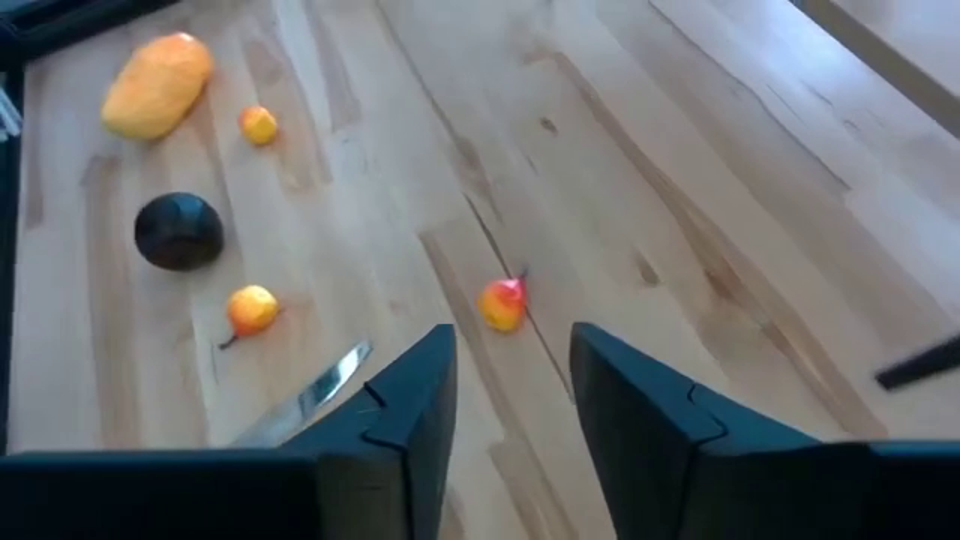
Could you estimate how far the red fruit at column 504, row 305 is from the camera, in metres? 0.302 m
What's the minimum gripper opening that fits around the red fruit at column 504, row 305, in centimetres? 3.0 cm
